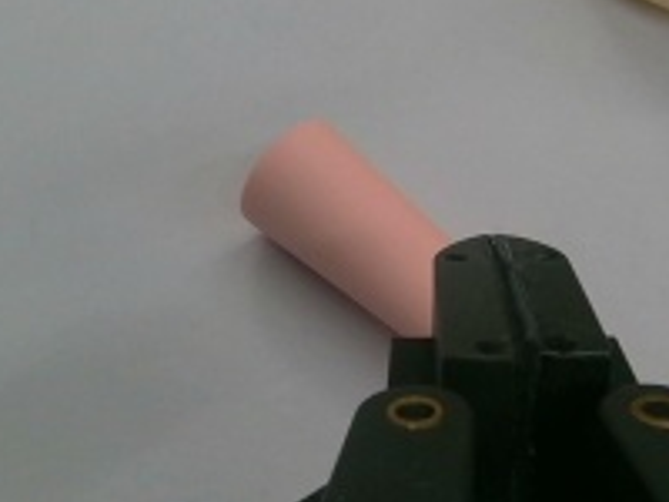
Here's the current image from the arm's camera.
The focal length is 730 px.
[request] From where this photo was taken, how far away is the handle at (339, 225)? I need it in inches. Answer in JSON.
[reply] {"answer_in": 6.5}
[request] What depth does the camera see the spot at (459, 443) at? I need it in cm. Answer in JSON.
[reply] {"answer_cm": 6.2}
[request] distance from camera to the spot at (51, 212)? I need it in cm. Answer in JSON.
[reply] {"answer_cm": 18.8}
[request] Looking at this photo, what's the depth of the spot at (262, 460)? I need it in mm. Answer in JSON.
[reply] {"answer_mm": 161}
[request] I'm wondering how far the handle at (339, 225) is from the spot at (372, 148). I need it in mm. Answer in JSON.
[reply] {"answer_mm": 51}
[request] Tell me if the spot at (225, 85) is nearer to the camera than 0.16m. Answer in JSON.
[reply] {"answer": false}
